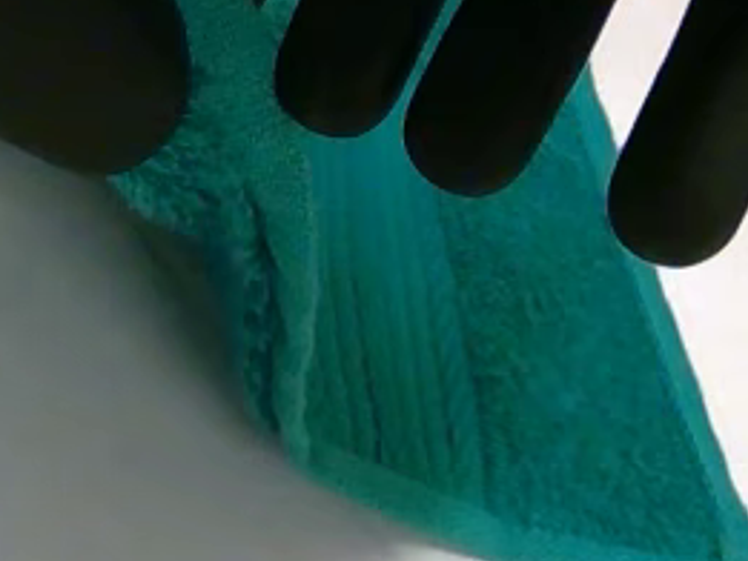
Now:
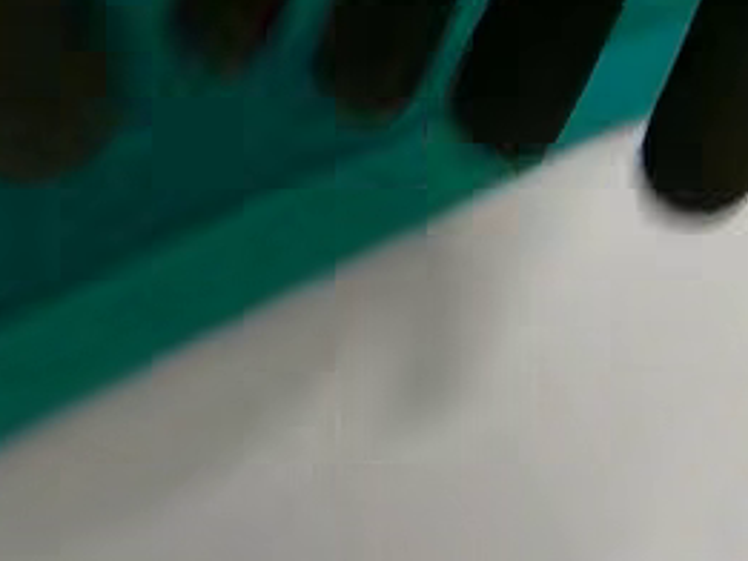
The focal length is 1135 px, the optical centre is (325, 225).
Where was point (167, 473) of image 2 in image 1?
out of view
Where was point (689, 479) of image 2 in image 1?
out of view
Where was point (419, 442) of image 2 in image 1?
out of view
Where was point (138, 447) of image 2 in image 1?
out of view
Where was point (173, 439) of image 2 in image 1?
out of view
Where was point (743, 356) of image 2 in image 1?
out of view
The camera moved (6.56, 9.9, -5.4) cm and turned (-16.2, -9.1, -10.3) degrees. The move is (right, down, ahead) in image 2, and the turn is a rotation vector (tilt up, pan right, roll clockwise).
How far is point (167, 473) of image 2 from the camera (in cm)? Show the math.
Match in image 1: out of view, so can't triangulate
Depth by eye ≈ 18.6 cm
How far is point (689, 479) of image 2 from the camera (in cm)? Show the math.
Match in image 1: out of view, so can't triangulate
Depth by eye ≈ 23.5 cm
